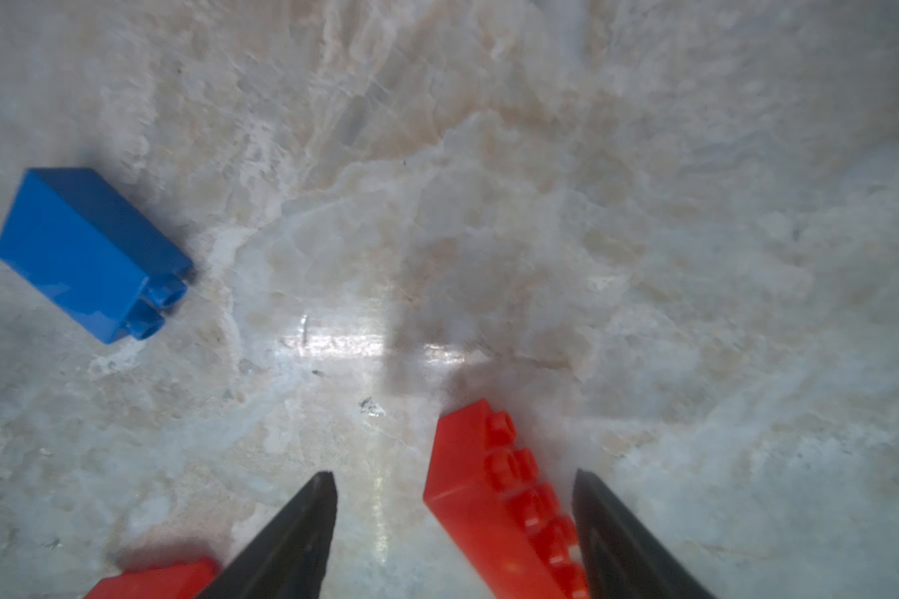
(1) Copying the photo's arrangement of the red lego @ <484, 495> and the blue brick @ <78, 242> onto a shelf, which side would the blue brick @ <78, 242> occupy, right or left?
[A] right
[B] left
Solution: B
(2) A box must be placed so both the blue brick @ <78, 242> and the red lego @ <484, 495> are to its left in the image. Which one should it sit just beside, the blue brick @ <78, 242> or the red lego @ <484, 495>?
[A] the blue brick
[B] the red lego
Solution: B
